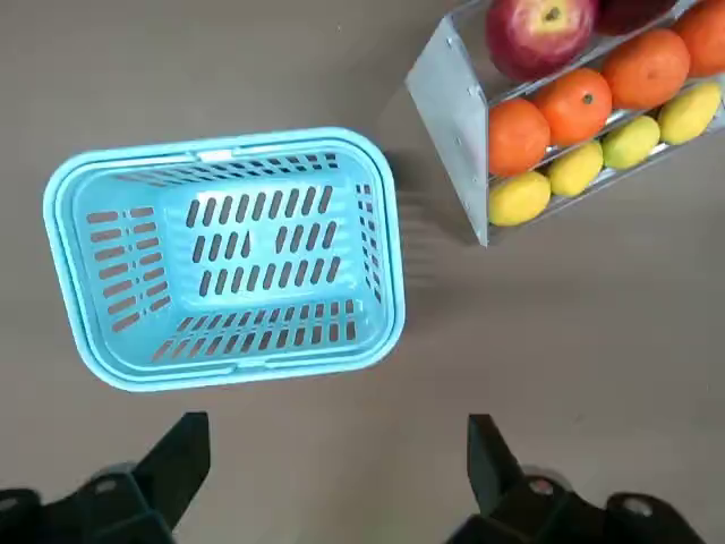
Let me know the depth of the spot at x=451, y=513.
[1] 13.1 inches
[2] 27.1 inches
2

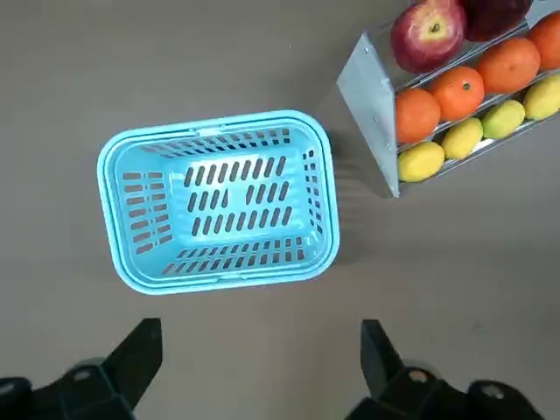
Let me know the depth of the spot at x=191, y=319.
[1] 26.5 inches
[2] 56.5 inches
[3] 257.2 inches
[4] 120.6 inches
1

